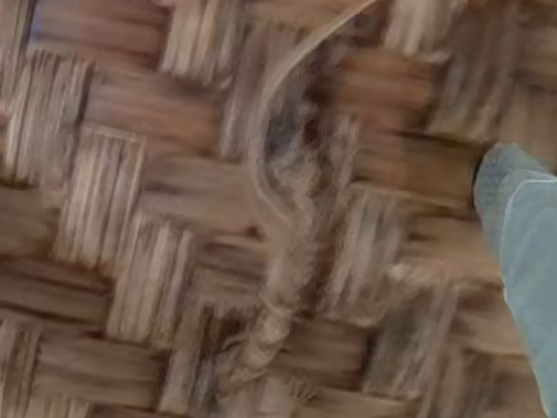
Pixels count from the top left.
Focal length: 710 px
The camera sees point [340, 282] at a depth of 14.4 cm.
Point [127, 264] sits 13.8 cm from the camera.
From where the picture was taken, point [70, 373] is about 14.3 cm away.
Measured from the camera, point [419, 343] is 14.9 cm away.
Looking through the camera, point [272, 226] is about 14.0 cm away.
Point [421, 236] lies at roughly 14.6 cm from the camera.
